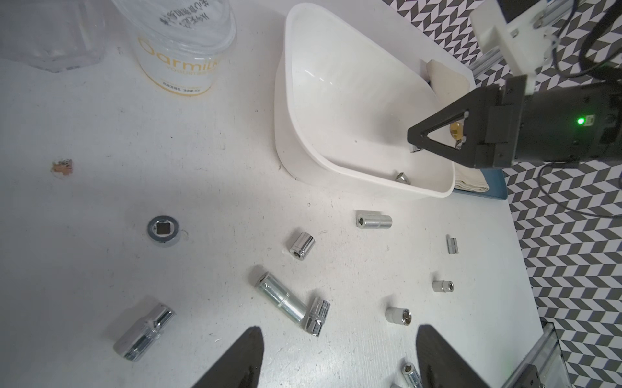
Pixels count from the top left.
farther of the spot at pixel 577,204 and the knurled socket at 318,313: the spot at pixel 577,204
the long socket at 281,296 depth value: 0.182 meters
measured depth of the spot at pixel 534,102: 0.179 meters
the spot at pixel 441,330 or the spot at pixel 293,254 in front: the spot at pixel 293,254
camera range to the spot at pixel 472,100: 0.195 meters
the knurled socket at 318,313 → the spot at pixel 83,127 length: 0.222 meters
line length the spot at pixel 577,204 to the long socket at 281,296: 0.715 meters
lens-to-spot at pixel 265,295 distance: 0.180 meters
